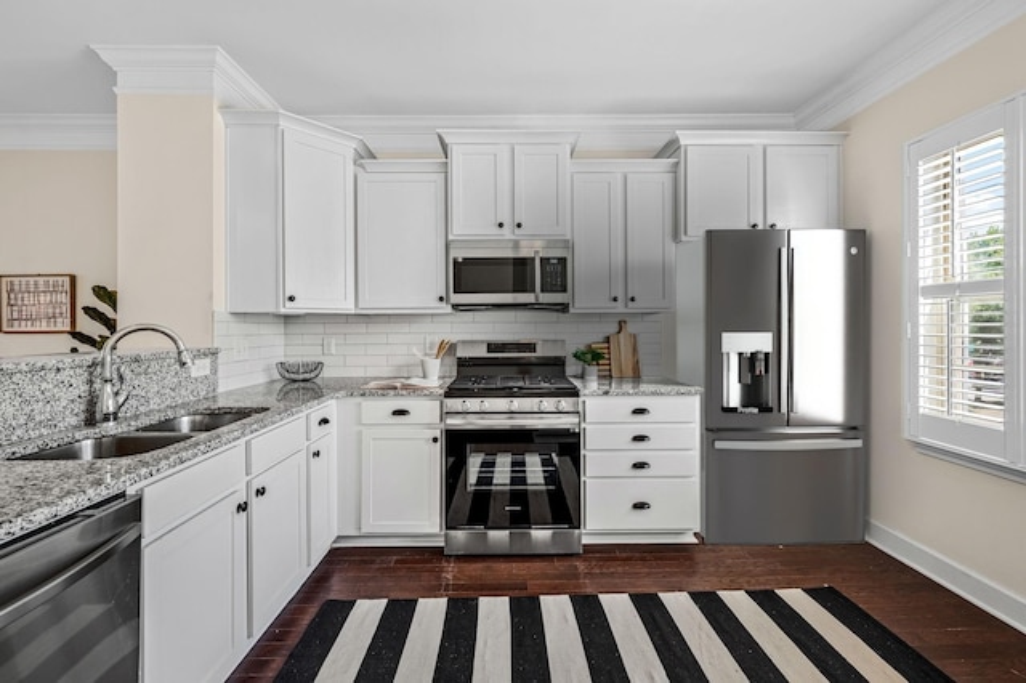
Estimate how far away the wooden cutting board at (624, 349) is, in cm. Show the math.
Endpoints: (621, 319), (626, 379)
True size ~ 41.1 cm
Size in the image = sqrt((626 - 621)**2 + (379 - 319)**2) = 60 px
Focal length ~ 580 px
Distance from the camera = focal length * true size / size in the image = 580 * 41.1 / 60 = 397.3 cm
